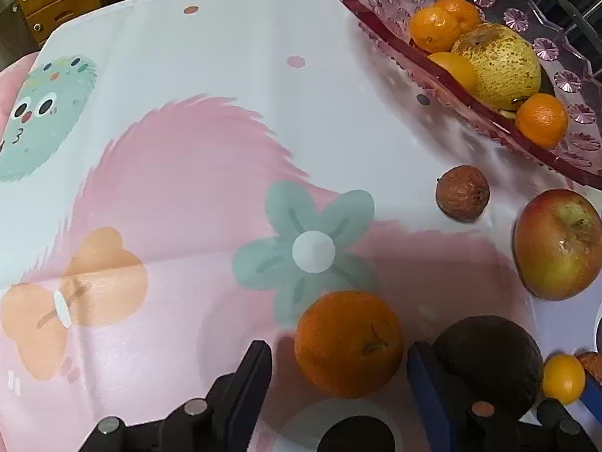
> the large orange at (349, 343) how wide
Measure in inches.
1.7 in
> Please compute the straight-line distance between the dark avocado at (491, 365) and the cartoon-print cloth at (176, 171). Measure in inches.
6.7 in
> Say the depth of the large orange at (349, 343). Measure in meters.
0.109 m
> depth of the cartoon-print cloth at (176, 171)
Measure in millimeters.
139 mm
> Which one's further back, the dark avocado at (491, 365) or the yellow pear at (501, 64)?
the yellow pear
